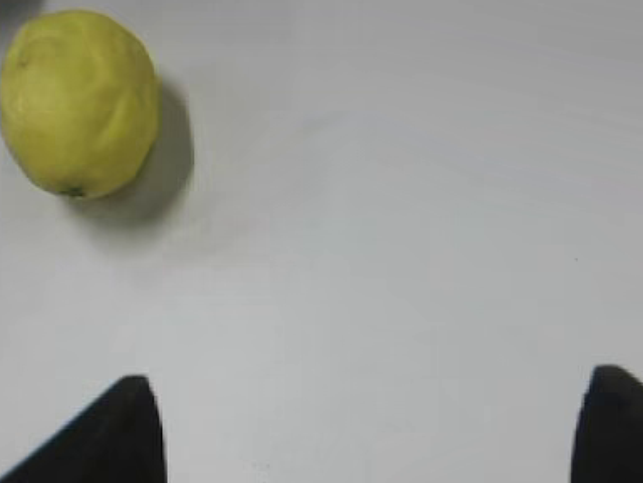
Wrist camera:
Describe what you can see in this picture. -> A yellow, lemon-like fruit sits on a plain white surface at the upper left, with two dark gripper fingers showing at the bottom corners.
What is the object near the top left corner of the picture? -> A yellow fruit, likely a lemon
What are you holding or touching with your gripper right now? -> Nothing, the gripper looks open and empty
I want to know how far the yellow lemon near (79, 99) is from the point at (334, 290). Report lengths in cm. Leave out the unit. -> 12.7
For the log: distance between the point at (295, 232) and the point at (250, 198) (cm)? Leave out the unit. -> 2.8
